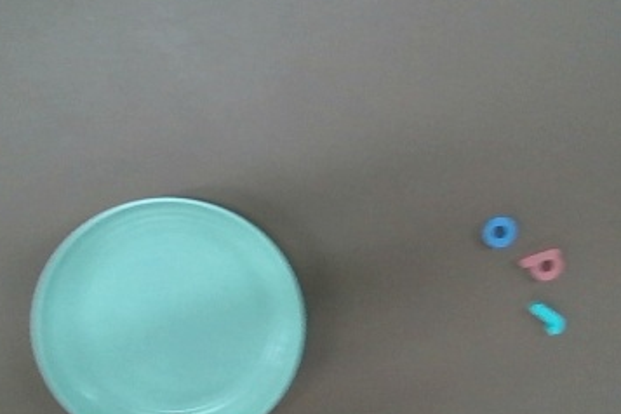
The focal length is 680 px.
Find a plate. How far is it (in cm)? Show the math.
Position in the image: (169, 320)
Opposite edges: (32, 325), (305, 325)
Apparent size = 305 - 32 = 273 px
Actual size ≈ 20.1 cm
Distance = focal length * actual size / apparent size = 680 * 20.1 / 273 = 50.1 cm
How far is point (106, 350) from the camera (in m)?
0.519
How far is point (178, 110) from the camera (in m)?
0.492
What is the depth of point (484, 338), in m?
0.555
